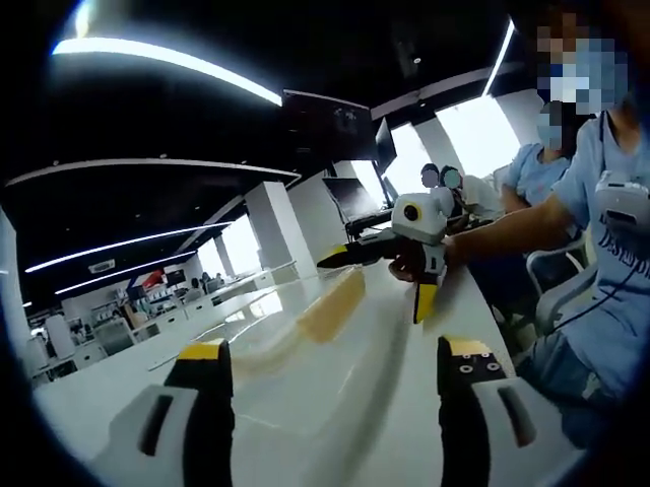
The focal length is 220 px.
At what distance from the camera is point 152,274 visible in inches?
184.02

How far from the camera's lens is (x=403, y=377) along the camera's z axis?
13.9 centimetres

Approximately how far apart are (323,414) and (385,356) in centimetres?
8.2

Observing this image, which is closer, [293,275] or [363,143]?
[363,143]

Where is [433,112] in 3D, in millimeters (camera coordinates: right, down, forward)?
(2294, -2938, 3733)

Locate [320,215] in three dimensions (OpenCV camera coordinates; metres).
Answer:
(-0.238, -0.661, 5.058)

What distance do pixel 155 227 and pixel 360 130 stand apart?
16.892 ft

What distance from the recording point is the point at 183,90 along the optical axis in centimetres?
151.1

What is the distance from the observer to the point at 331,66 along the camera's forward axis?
226.5 centimetres

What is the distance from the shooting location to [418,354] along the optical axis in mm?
161

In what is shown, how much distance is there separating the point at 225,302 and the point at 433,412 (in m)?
1.13

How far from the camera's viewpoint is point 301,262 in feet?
14.83

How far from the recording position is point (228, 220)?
5194mm

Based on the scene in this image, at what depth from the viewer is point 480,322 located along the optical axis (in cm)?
15.6

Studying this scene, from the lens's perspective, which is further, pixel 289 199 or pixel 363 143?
pixel 289 199

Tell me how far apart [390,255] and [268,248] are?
448.4 cm

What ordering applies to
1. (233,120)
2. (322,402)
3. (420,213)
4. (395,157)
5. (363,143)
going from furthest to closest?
(233,120) → (395,157) → (363,143) → (420,213) → (322,402)

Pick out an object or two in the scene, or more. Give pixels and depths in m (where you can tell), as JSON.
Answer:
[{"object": "yellow latch", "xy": [333, 304], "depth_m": 0.167}, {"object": "white table", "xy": [406, 426]}]
